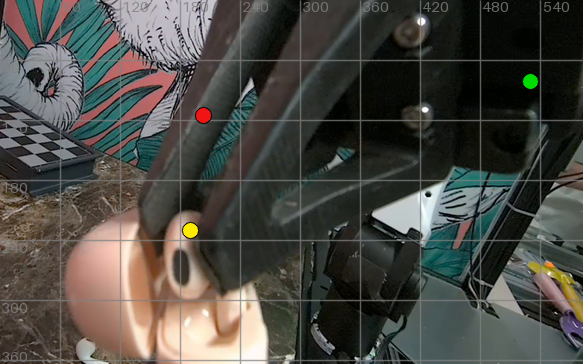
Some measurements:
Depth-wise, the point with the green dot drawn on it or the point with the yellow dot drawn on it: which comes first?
the point with the yellow dot drawn on it

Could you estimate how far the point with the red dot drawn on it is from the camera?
8.5 cm

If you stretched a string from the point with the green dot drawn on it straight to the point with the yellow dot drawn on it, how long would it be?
8.9 cm

